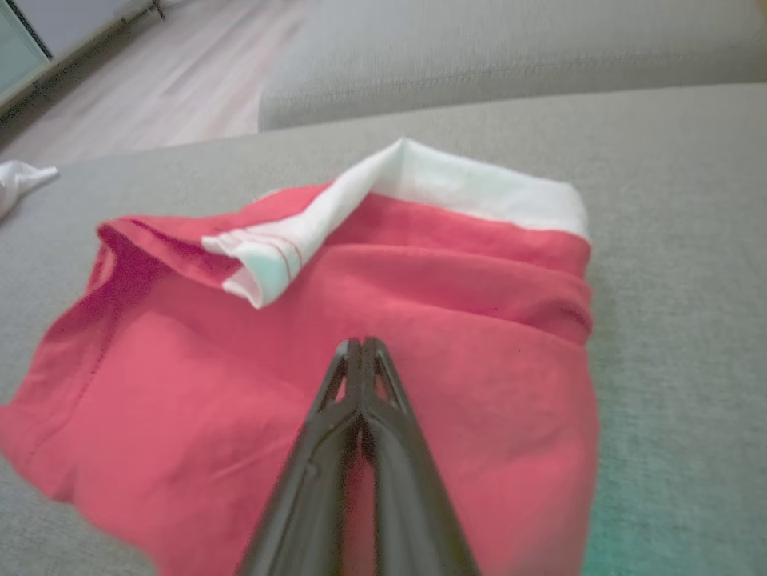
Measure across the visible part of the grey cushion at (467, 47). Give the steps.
True size ≈ 50.6 cm
Opposite edges: (278, 66), (763, 19)
Size in pixels = √((763 − 278)² + (66 − 19)²) = 487 px
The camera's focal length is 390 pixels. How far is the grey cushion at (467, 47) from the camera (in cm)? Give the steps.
Distance from the camera = focal length × true size / size in pixels = 390 × 50.6 / 487 = 40.5 cm
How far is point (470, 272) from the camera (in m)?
0.12
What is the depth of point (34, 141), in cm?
163.9
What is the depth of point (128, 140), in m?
1.38
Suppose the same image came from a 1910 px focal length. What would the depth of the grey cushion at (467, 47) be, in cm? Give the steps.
Distance from the camera = focal length × true size / size in pixels = 1910 × 50.6 / 487 = 198.5 cm
